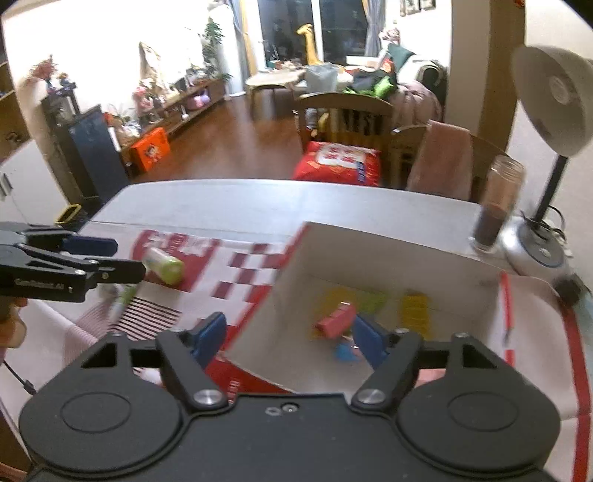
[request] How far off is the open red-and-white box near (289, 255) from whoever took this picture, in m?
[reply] 0.319 m
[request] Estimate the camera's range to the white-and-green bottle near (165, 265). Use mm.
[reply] 415 mm
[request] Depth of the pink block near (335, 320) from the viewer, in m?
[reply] 0.311 m
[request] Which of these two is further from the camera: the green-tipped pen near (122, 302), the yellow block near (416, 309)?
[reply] the green-tipped pen
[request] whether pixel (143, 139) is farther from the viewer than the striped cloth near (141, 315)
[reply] yes
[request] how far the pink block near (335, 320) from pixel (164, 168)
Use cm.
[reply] 260.9 cm
